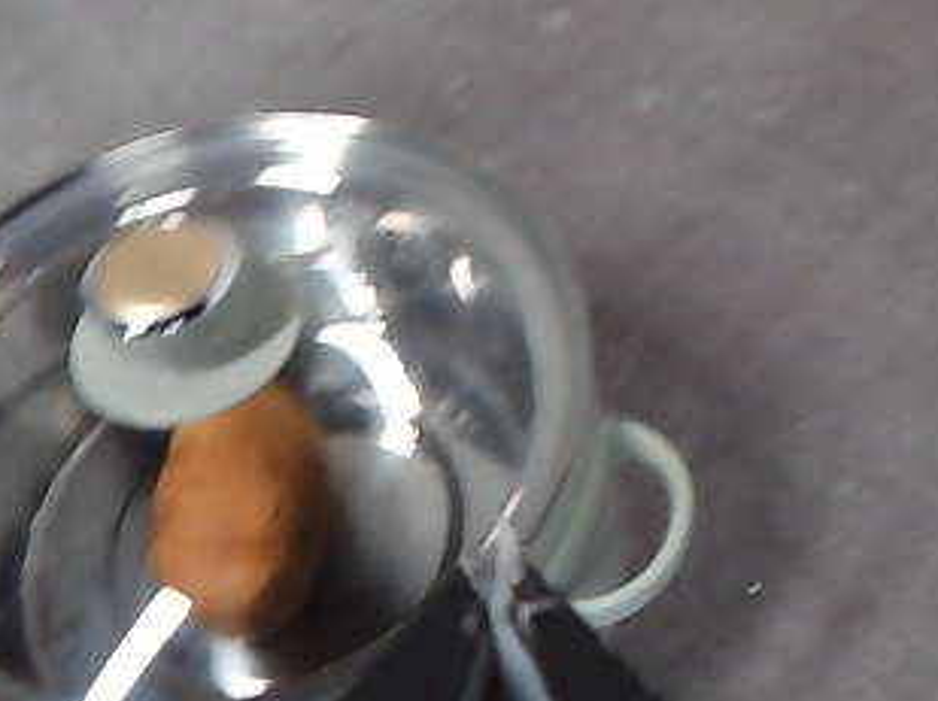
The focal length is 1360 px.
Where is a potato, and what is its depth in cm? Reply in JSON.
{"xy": [241, 490], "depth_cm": 44.4}
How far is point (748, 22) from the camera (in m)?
0.71
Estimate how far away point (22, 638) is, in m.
0.48
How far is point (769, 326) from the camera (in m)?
0.59
